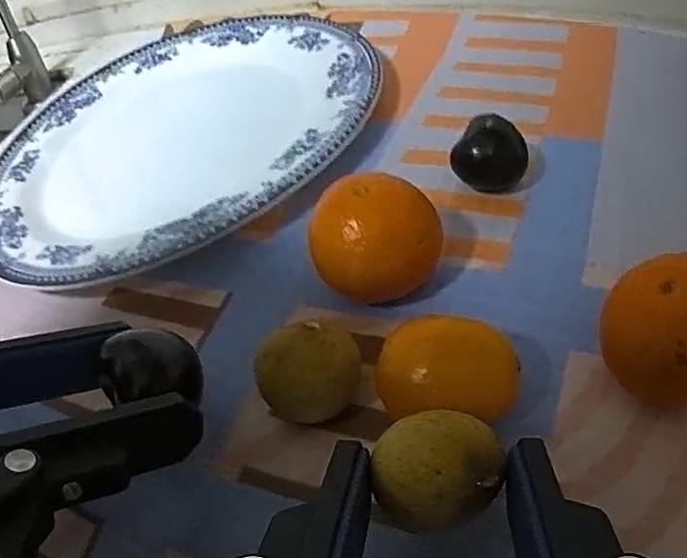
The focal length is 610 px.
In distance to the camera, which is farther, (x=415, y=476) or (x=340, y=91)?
(x=340, y=91)

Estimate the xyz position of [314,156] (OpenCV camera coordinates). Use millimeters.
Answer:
(-12, -47, 229)

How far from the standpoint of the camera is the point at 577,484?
13.4 cm

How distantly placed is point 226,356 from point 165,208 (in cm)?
8.8

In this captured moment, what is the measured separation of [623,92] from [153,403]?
229 millimetres

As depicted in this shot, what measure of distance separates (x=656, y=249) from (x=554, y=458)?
0.084m

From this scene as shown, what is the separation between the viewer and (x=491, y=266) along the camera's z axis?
189mm

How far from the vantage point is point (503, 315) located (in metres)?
0.175

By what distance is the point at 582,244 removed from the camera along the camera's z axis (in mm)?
187

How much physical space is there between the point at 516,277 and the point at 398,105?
0.118m

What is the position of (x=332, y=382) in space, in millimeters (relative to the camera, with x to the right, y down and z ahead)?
(-3, 26, 152)

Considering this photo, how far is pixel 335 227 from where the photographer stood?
0.175m

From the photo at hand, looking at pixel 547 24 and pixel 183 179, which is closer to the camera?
pixel 183 179

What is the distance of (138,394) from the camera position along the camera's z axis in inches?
5.60

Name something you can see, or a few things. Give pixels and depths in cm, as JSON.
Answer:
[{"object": "yellowish fruit", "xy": [437, 469], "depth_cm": 10.8}]

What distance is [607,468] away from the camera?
0.135m

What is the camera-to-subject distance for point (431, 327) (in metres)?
0.145

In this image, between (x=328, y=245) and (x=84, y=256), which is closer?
(x=328, y=245)
